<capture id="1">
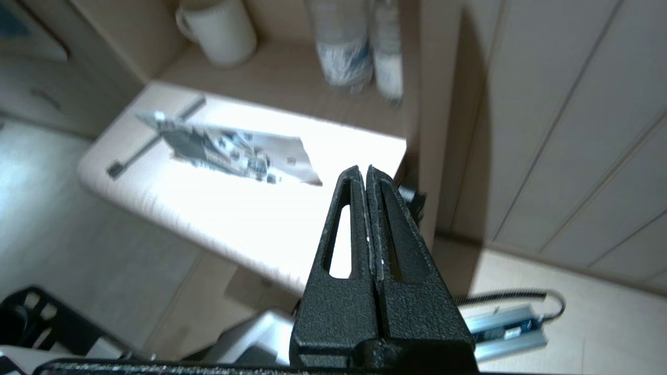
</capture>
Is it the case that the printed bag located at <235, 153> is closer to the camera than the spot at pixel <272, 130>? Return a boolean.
true
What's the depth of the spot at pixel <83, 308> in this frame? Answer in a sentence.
The scene depth at the spot at pixel <83, 308> is 1294 mm.
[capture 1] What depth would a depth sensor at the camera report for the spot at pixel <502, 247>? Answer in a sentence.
From the look of it, the spot at pixel <502, 247> is 1034 mm from the camera.
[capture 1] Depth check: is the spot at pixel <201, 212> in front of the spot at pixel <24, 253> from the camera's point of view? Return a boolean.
true
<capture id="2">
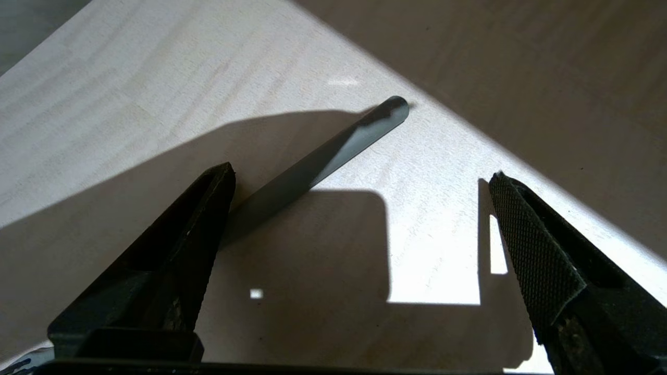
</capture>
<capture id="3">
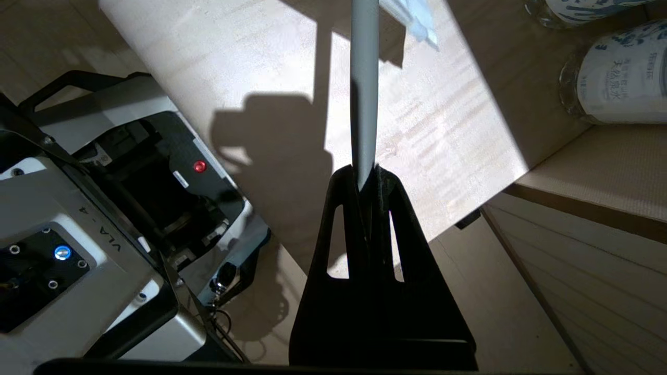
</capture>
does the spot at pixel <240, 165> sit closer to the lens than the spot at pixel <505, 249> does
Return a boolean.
true
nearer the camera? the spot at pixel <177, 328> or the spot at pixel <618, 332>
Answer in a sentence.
Of the spot at pixel <177, 328> and the spot at pixel <618, 332>, the camera is closer to the spot at pixel <177, 328>.
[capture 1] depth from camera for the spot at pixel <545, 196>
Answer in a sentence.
From the lens, the spot at pixel <545, 196> is about 739 mm away.
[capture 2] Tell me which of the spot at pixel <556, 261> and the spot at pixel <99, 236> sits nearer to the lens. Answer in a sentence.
Comparing the spot at pixel <556, 261> with the spot at pixel <99, 236>, the nearer to the camera is the spot at pixel <556, 261>.
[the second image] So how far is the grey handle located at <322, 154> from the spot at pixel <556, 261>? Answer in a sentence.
A straight line from the grey handle located at <322, 154> to the spot at pixel <556, 261> would be 85 mm long.
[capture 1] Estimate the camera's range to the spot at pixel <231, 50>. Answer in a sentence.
The spot at pixel <231, 50> sits 545 mm from the camera.
